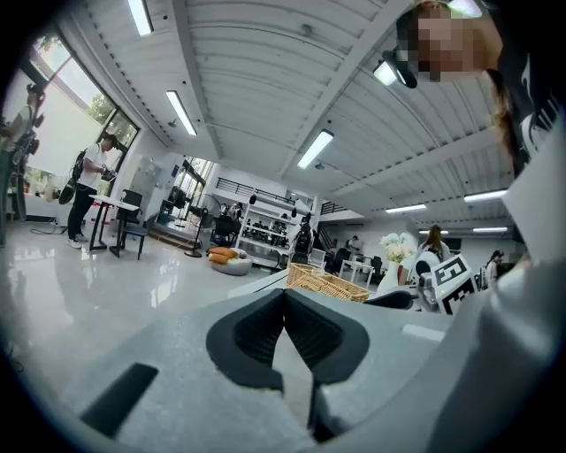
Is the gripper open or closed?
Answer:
The gripper looks closed, with its two black fingers meeting at the tips.
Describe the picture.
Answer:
A fisheye view over a black gripper at a pale surface shows a large bright workshop-like room with people, tables, shelves, a woven basket and white flowers in a vase.
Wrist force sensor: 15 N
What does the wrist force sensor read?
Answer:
15 N
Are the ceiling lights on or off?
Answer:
They are on.
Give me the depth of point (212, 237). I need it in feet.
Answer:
roughly 10.4 ft
